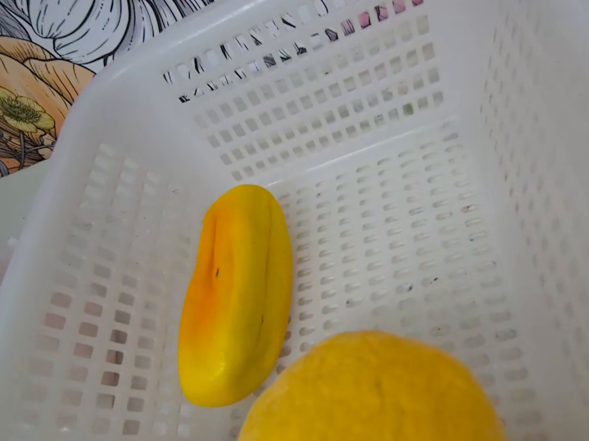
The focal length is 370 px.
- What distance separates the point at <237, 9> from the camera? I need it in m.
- About 0.241 meters.
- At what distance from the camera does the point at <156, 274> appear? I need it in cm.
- It's about 25.1 centimeters away.
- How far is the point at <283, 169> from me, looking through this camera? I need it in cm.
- About 30.1 centimeters from the camera.
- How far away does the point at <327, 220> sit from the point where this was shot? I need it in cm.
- Depth: 26.2 centimeters.
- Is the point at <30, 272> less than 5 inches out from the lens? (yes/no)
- No
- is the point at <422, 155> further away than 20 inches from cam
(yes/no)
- No
